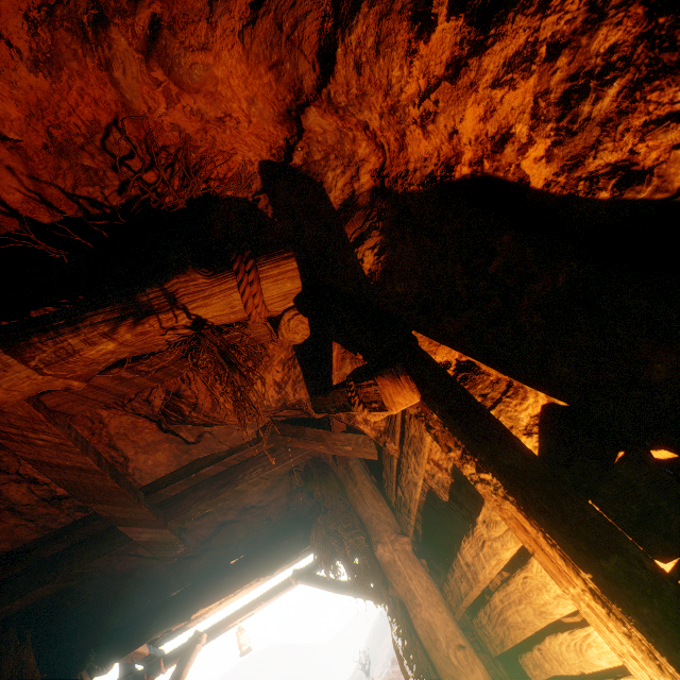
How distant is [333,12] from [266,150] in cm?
81

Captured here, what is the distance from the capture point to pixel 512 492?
1183mm

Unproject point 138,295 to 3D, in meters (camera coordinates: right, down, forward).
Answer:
(-1.05, -0.23, 1.77)

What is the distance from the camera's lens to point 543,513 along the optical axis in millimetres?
1111

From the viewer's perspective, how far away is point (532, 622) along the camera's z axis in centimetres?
189

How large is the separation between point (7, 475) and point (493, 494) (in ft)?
11.5

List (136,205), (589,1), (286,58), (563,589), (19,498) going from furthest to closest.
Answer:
1. (19,498)
2. (136,205)
3. (286,58)
4. (563,589)
5. (589,1)

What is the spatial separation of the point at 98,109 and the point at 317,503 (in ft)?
16.9

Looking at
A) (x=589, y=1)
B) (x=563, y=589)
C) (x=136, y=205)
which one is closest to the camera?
(x=589, y=1)

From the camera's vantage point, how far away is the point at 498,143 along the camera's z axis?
3.82 feet

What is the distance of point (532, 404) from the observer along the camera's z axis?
63.1 inches

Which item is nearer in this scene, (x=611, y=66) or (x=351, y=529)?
(x=611, y=66)

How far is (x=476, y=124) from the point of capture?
46.4 inches

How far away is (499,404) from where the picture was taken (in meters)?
1.70

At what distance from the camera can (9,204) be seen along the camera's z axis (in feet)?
6.11

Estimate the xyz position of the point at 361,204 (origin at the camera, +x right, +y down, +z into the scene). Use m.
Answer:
(0.12, -0.74, 1.84)

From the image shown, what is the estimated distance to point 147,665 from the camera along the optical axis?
20.7 ft

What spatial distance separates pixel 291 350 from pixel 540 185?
2261 mm

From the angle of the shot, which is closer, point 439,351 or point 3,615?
point 439,351

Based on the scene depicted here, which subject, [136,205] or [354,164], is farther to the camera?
[136,205]

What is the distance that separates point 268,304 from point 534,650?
8.47 ft

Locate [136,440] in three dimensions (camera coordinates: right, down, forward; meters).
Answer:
(-1.89, 0.93, 3.15)

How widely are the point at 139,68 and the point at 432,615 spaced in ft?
14.0
